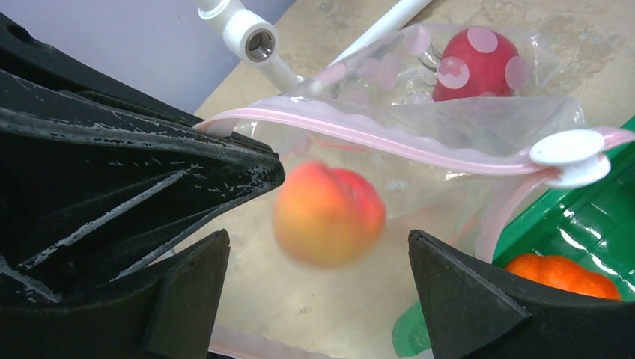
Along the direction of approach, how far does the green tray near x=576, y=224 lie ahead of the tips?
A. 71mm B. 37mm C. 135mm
A
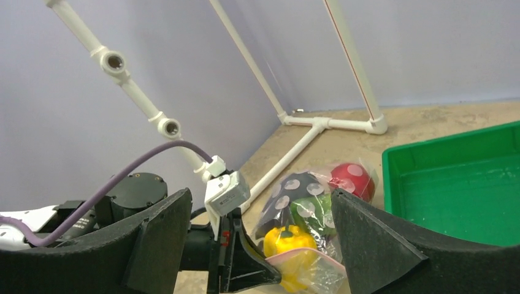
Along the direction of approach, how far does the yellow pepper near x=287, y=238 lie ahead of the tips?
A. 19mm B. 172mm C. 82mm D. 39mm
C
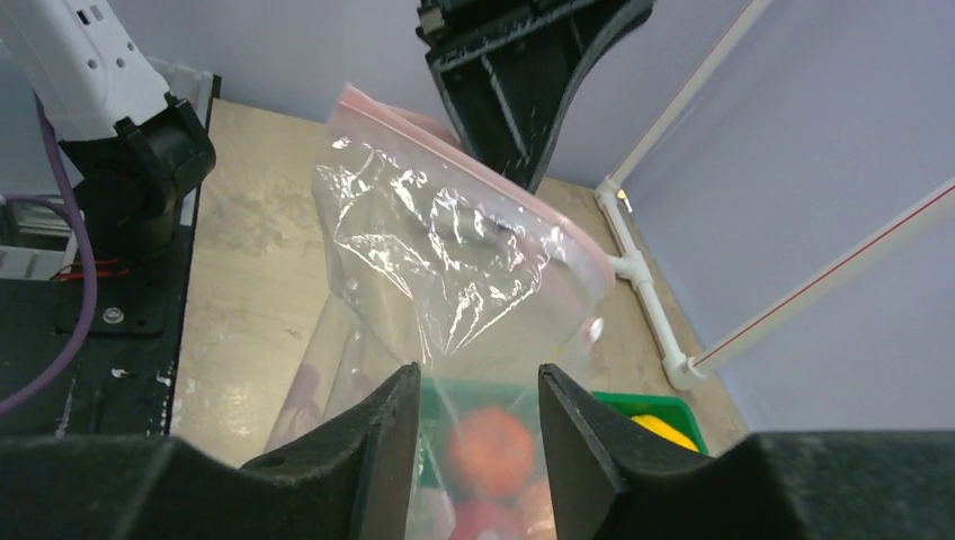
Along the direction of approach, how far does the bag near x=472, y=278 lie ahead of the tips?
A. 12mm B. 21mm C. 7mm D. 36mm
D
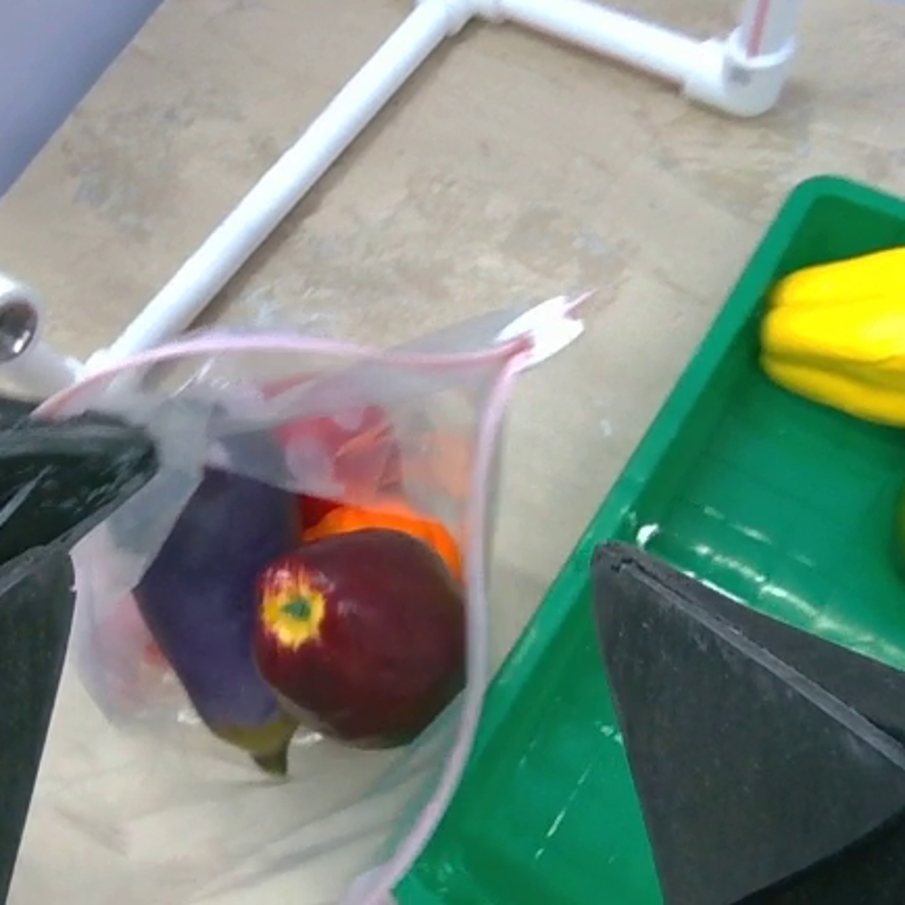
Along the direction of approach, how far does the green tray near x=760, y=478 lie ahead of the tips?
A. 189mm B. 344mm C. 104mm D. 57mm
A
